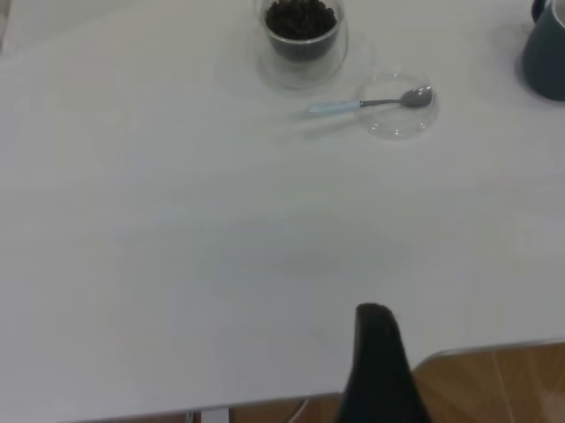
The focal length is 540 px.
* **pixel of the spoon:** (365, 105)
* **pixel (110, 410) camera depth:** 46.5 centimetres
